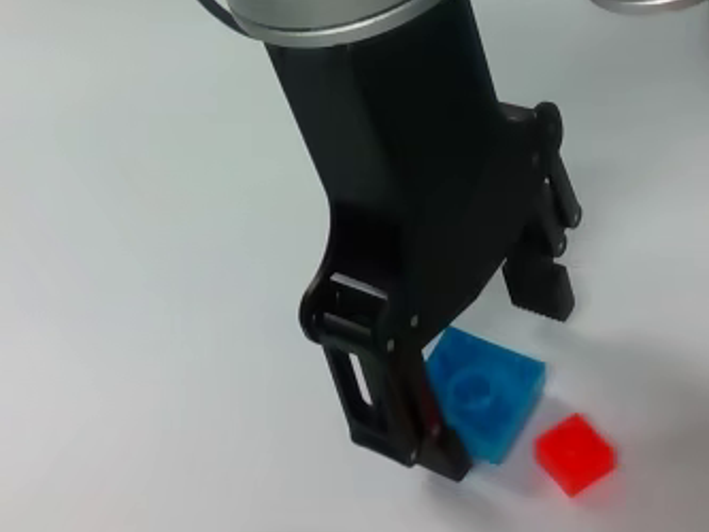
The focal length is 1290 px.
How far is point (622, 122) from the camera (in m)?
0.445
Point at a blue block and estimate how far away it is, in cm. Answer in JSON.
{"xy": [482, 394], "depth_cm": 36.8}
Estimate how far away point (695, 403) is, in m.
0.364
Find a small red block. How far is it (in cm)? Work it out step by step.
Location: (578, 454)
Edges: (550, 430), (599, 480)
Span in pixels = √((599 - 550)² + (480 - 430)²) = 70 px
True span ≈ 1.8 cm
Depth = focal length × true span / span in pixels = 1290 × 1.8 / 70 = 33.2 cm
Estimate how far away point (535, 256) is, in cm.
36.5
